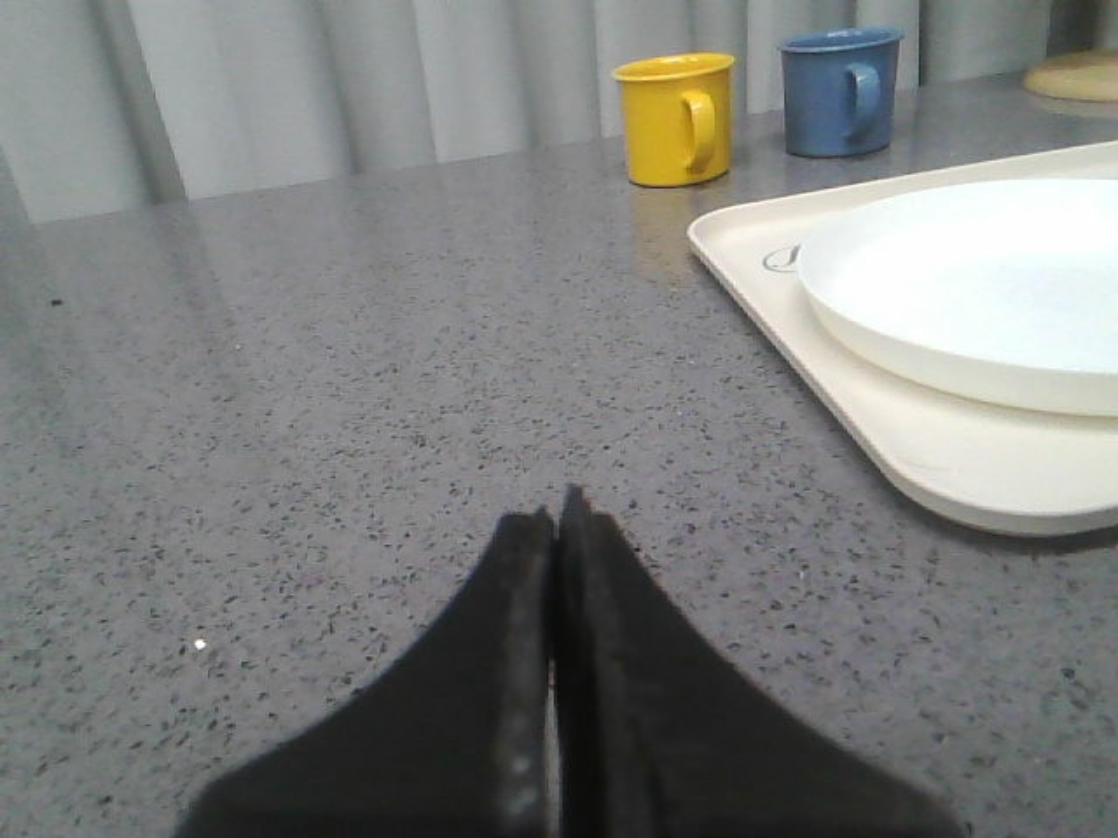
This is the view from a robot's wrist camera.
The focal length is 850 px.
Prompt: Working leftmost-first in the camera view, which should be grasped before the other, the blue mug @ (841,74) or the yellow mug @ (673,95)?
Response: the yellow mug

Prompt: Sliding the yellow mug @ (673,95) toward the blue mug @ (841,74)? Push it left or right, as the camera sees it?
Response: right

